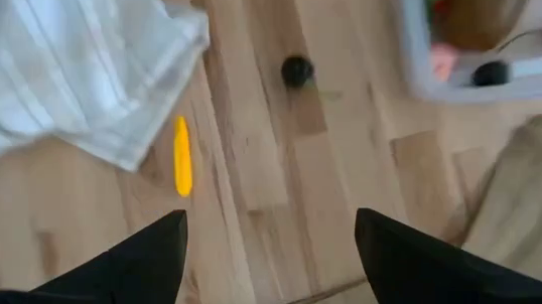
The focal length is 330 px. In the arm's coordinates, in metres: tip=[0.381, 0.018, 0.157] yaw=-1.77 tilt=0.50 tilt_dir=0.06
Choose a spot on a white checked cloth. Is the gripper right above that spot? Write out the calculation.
White checked cloth: pixel (50, 59)
Going straight down, the gripper lands at: (284, 213)
Offset right in the image ≈ -0.173 m
Offset up in the image ≈ 0.115 m
Image right, in the arm's axes = (cos(yaw), sin(yaw)) = (cos(-1.77), sin(-1.77)) = (-0.198, -0.980)
Image up, in the arm's axes = (-sin(yaw), cos(yaw)) = (0.980, -0.198)
Move = offset right × image right + offset up × image up = -0.173 × (-0.198, -0.980) + 0.115 × (0.980, -0.198) = (0.147, 0.147) m
Goal = tip + move = (0.381, 0.018) + (0.147, 0.147) = (0.528, 0.165) m
Length of the move = √(0.147² + 0.147²) = 0.208 m
Lined up (within 0.02 m)? 0.208 ≥ 0.02, so no
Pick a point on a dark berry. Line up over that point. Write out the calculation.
Dark berry: pixel (296, 69)
Going straight down, the gripper lands at: (284, 213)
Offset right in the image ≈ 0.011 m
Offset up in the image ≈ 0.111 m
Image right, in the arm's axes = (cos(yaw), sin(yaw)) = (cos(-1.77), sin(-1.77)) = (-0.198, -0.980)
Image up, in the arm's axes = (-sin(yaw), cos(yaw)) = (0.980, -0.198)
Move = offset right × image right + offset up × image up = 0.011 × (-0.198, -0.980) + 0.111 × (0.980, -0.198) = (0.107, -0.033) m
Goal = tip + move = (0.381, 0.018) + (0.107, -0.033) = (0.488, -0.015) m
Length of the move = √(0.107² + (-0.033)²) = 0.112 m
Lined up before the move (within 0.02 m)? 0.112 ≥ 0.02, so no
